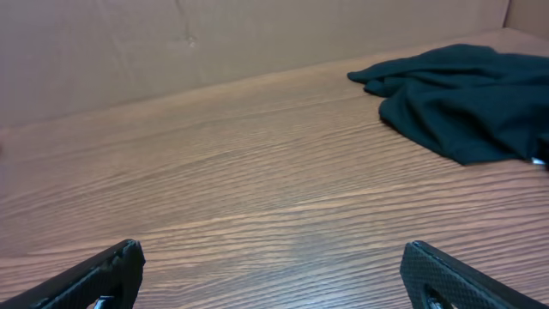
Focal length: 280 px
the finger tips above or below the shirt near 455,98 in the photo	below
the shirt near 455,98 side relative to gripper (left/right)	right
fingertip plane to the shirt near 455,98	25 cm
